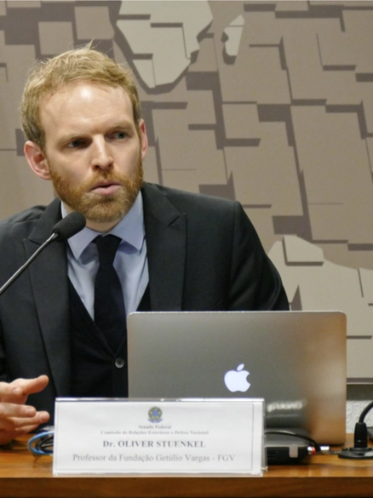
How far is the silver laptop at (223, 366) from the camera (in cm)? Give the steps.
Opposite edges: (127, 377), (346, 377)
Actual size ~ 32.3 cm
Apparent size = 346 - 127 = 219 px
Focal length ~ 3640 px
Distance from the camera = focal length * actual size / apparent size = 3640 * 32.3 / 219 = 536.9 cm
